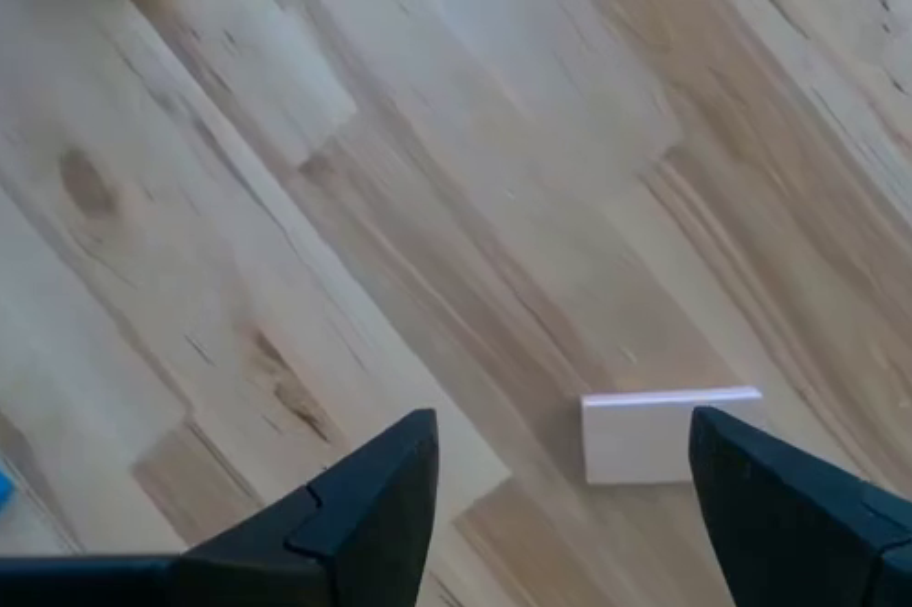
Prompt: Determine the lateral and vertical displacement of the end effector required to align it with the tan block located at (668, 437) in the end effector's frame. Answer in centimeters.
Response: 4.4 centimeters right; 5.4 centimeters down

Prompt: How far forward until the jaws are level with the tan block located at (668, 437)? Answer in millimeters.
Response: 88 millimeters

